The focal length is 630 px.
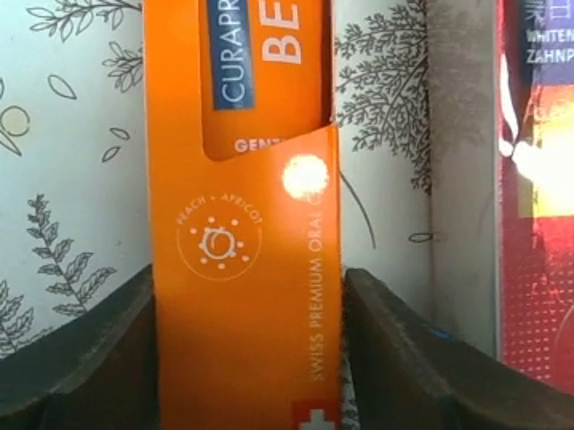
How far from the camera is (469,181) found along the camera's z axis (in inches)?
4.91

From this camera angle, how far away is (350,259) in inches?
6.04

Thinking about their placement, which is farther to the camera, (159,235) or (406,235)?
(406,235)

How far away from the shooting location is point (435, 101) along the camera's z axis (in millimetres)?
145

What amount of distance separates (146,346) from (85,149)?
56mm

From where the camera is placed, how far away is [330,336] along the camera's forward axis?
0.125 m

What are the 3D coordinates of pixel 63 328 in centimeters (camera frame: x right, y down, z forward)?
(-3.7, 1.9, 10.2)

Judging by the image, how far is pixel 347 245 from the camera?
0.502 ft

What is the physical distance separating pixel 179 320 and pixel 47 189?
55mm

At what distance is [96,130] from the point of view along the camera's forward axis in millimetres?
150

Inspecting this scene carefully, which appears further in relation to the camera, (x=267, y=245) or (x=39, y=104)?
(x=39, y=104)

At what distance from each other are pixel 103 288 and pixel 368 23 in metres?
0.091

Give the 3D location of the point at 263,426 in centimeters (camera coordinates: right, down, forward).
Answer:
(-0.5, 4.2, 12.4)

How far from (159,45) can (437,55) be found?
0.064m

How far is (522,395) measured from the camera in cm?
7.6

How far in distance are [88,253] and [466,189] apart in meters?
0.089

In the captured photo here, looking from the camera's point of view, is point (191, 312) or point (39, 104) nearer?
point (191, 312)

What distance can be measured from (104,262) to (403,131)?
0.079 m

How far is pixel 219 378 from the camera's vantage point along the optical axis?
122 mm

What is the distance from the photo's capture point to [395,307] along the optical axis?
4.54 inches

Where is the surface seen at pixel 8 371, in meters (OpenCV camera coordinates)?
(-0.038, 0.021, 0.084)
